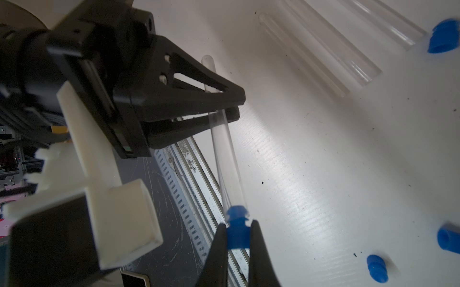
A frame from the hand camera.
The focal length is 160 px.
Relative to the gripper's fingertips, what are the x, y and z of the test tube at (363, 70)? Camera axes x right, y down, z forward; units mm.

(132, -118, 69)

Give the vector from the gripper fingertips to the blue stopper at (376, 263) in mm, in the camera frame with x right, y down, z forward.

(144, 66, 68)

